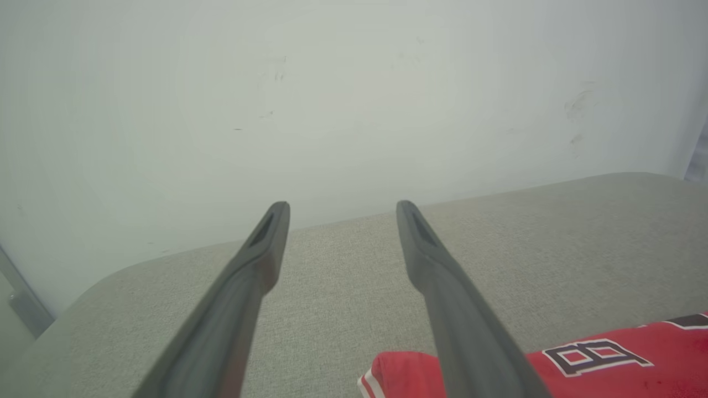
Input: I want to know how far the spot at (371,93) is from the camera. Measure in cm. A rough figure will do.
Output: Close to 58 centimeters.
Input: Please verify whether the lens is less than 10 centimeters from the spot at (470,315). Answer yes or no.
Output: Yes.
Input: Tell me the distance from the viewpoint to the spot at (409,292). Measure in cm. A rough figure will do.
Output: 30 centimeters, roughly.
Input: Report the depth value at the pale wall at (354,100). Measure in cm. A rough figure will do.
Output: Around 58 centimeters.
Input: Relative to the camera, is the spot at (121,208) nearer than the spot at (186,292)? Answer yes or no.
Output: No.
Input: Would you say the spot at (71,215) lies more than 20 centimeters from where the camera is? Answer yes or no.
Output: Yes.
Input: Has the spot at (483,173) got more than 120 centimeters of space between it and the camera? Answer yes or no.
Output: No.
